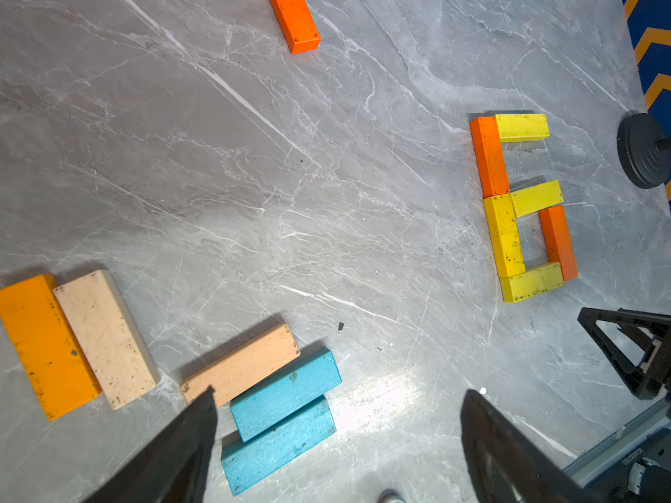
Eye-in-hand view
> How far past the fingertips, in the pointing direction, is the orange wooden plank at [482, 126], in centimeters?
around 29.7 centimeters
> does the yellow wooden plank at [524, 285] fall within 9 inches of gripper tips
no
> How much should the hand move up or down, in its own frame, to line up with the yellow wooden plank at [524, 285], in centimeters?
down 10.1 centimeters
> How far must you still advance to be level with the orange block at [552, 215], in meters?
around 0.278 meters
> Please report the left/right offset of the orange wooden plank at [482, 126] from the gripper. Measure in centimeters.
right 16.9 centimeters
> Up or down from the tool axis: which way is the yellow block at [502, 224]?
down
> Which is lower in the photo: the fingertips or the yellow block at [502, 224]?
the fingertips
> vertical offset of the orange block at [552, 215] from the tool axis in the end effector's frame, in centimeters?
down 4.2 centimeters
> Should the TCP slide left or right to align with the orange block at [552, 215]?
right
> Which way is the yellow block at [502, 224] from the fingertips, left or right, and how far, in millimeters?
right 190 millimeters
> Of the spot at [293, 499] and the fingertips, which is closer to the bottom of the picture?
the spot at [293, 499]
